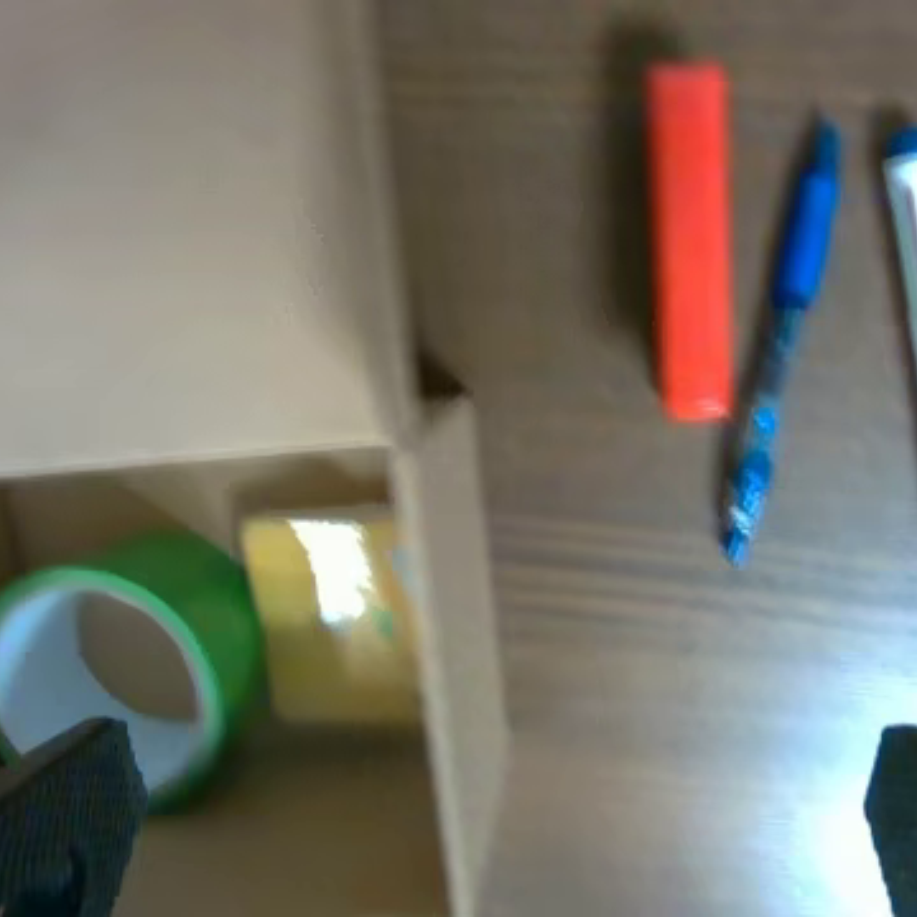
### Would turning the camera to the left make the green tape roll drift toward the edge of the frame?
No.

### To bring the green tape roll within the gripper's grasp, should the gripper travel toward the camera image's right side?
No.

